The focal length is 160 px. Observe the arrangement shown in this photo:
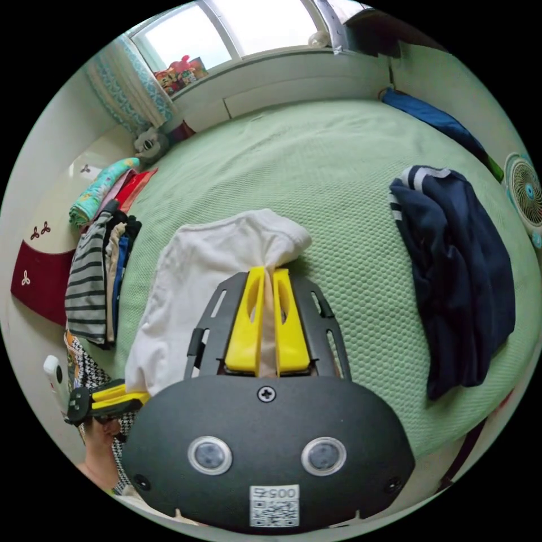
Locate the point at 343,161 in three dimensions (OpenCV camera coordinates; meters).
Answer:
(0.141, -0.225, 0.252)

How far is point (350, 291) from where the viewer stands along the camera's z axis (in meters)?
0.158

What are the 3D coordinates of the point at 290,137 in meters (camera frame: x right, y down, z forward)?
(0.053, -0.417, 0.375)

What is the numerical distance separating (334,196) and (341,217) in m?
0.047

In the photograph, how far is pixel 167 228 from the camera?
33.2cm

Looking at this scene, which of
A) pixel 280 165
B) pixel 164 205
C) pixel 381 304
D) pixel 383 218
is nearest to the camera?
pixel 381 304

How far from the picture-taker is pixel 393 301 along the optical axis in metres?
0.139

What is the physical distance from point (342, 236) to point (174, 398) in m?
0.211

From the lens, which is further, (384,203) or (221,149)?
(221,149)

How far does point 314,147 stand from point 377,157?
0.152m

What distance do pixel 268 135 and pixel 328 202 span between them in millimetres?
451

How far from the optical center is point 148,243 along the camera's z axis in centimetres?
34.2

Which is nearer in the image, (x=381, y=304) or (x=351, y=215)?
(x=381, y=304)

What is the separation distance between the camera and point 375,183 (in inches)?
8.07

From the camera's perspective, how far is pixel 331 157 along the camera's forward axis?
268 mm

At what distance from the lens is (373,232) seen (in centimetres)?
17.4

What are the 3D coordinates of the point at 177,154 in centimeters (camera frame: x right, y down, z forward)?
(-63.4, -78.9, 75.5)

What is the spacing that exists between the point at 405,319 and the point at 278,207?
0.230 metres

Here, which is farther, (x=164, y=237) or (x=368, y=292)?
(x=164, y=237)

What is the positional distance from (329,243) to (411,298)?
11.7 cm

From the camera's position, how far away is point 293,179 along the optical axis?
26.2 cm

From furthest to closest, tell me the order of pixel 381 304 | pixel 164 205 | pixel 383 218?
1. pixel 164 205
2. pixel 383 218
3. pixel 381 304

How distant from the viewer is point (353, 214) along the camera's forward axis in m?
0.193
